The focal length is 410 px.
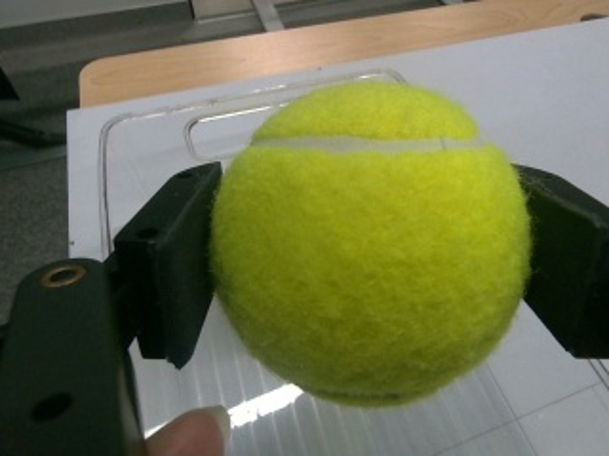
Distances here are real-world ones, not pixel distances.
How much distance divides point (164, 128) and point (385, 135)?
27.4 centimetres

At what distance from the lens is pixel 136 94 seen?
1.236 feet

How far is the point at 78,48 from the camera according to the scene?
1558mm

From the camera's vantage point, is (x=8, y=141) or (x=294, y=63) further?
(x=8, y=141)

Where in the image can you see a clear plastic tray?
(149, 133)

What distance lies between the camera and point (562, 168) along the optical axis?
0.289 meters

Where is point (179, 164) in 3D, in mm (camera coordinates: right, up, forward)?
(-86, 45, 296)

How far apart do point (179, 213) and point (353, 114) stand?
0.040 meters

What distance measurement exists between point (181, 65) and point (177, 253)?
0.369 meters

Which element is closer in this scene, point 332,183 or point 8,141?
point 332,183

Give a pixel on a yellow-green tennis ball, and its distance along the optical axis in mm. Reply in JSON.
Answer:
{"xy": [370, 240], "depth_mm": 72}

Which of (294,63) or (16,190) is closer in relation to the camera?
(294,63)

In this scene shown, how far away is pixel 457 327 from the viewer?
0.244ft

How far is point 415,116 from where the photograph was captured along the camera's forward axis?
0.268 ft

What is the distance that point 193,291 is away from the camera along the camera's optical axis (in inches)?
3.47

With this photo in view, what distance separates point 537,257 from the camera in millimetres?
90

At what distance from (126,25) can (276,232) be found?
188.5cm

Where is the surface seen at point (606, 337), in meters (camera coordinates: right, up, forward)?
(0.060, -0.022, 0.077)

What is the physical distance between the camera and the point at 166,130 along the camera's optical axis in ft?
1.043
